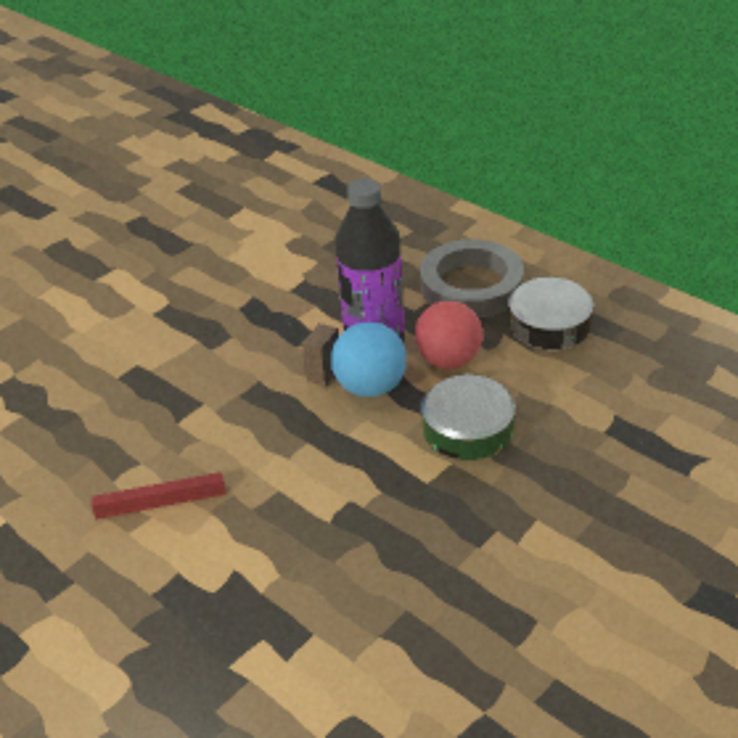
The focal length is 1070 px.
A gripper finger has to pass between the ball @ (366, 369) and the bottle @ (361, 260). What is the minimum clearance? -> 0.8 centimeters.
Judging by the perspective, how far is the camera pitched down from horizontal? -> 41°.
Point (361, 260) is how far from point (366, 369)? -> 10.2 centimeters.
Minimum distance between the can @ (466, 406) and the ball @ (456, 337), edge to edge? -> 2.5 centimeters.
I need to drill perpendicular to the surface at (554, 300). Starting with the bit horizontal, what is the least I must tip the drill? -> 90°.
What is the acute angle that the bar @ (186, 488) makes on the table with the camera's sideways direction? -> 11°.
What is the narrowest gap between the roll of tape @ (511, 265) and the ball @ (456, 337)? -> 3.7 centimeters.
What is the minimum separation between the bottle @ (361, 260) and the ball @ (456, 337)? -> 2.0 centimeters.
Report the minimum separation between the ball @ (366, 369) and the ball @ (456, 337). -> 1.6 centimeters.
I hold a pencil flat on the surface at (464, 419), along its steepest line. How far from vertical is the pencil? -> 89°.
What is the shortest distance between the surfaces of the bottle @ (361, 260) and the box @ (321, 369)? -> 2.2 centimeters.
